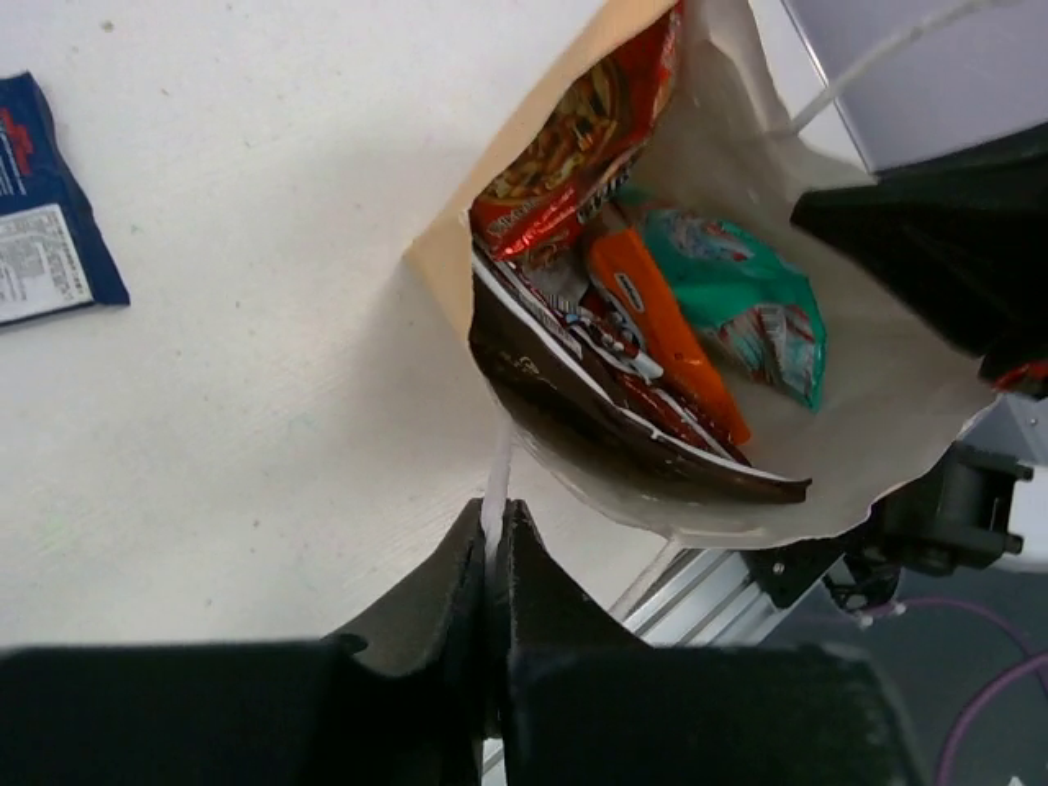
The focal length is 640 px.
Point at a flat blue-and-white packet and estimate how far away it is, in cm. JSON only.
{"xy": [41, 221], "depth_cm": 34.7}
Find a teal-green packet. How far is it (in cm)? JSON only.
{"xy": [737, 302], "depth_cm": 28.6}
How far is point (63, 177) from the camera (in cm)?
35.2
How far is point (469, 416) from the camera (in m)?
0.440
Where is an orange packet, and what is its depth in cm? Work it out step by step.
Position in the image: (655, 328)
Edges: (647, 353), (690, 327)
Span in the image = sqrt((690 - 647)**2 + (353 - 327)**2) = 50 px
True span ~ 2.3 cm
Distance from the camera = focal length * true span / span in the image = 640 * 2.3 / 50 = 29.4 cm
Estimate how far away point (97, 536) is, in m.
0.352
